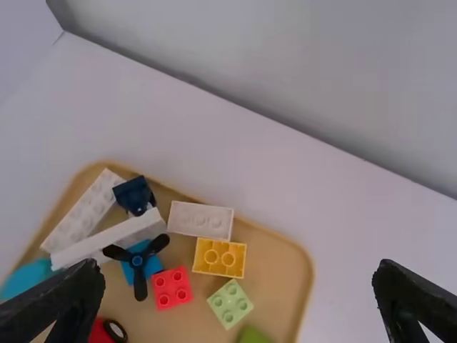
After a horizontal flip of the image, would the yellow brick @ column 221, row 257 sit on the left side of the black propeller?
Yes
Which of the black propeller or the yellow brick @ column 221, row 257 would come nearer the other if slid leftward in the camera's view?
The yellow brick
